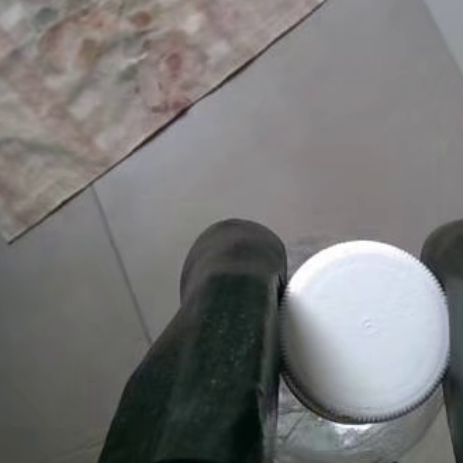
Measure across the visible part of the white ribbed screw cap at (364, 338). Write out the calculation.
Actual size: about 2.7 cm
Edge pixels: (364, 241), (364, 421)
Size in pixels = 421 - 241 = 180 px
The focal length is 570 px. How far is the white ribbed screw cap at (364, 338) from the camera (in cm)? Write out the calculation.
Distance from the camera = focal length * actual size / size in pixels = 570 * 2.7 / 180 = 8.6 cm
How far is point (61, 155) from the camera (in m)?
0.720
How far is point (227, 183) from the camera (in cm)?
72.1
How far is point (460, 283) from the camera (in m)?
0.082
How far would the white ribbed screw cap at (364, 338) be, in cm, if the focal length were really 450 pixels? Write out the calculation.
Distance from the camera = focal length * actual size / size in pixels = 450 * 2.7 / 180 = 6.8 cm
